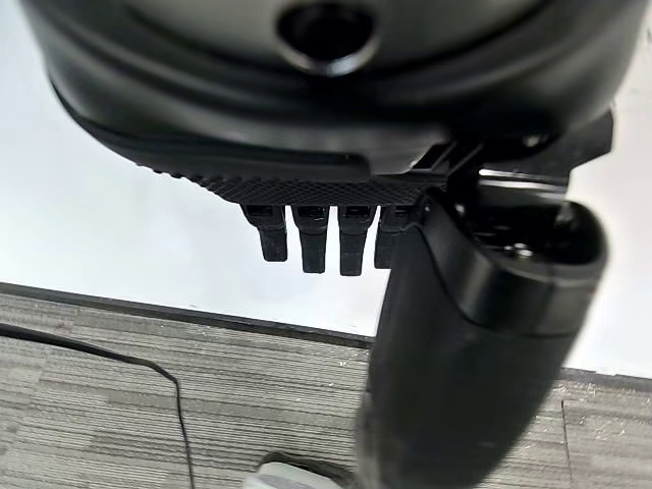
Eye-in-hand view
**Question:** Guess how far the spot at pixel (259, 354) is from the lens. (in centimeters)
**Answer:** about 61.1 cm

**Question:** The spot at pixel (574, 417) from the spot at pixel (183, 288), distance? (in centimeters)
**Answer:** about 83.3 cm

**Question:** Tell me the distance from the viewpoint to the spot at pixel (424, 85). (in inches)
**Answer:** about 1.9 in

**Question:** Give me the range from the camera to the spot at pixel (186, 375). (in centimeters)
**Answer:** about 58.4 cm

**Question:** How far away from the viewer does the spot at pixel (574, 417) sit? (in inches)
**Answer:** about 25.4 in

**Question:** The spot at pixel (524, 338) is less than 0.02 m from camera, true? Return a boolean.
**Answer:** false

